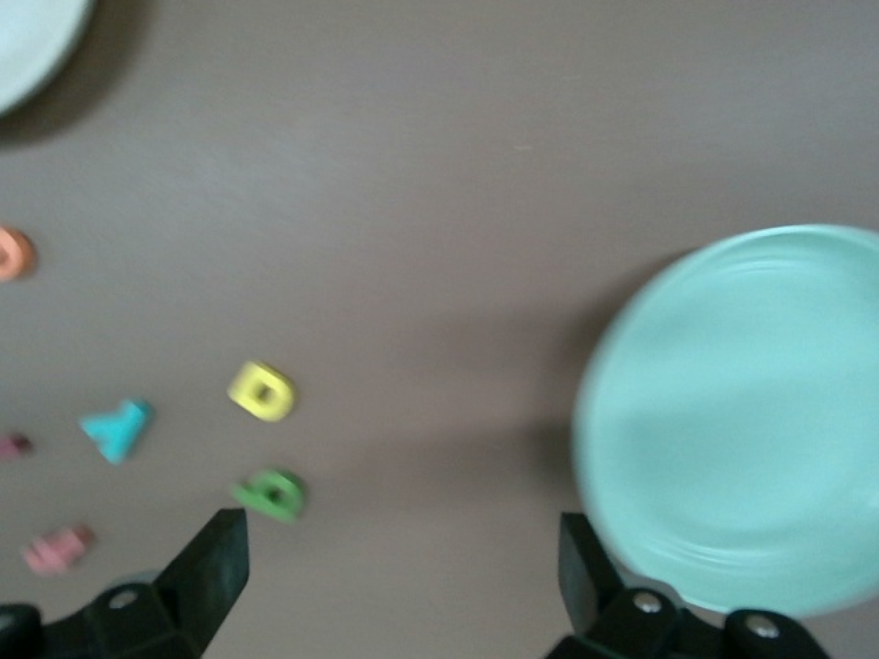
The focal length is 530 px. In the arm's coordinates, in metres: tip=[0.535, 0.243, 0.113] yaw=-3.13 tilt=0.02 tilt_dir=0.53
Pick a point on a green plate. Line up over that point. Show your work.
Green plate: at (742, 419)
Spot straight below the gripper: (425, 415)
Offset right in the image ≈ 0.165 m
Offset up in the image ≈ -0.004 m
Image right, in the arm's axes = (cos(yaw), sin(yaw)) = (cos(-3.13), sin(-3.13)) = (-1.000, -0.012)
Image up, in the arm's axes = (-sin(yaw), cos(yaw)) = (0.012, -1.000)
Move = offset right × image right + offset up × image up = 0.165 × (-1.000, -0.012) + (-0.004) × (0.012, -1.000) = (-0.165, 0.002) m
Goal = tip + move = (0.535, 0.243) + (-0.165, 0.002) = (0.370, 0.245) m
Distance to move = √((-0.165)² + 0.002²) = 0.165 m
Lined up to begin with (within 0.02 m)? 0.165 ≥ 0.02, so no
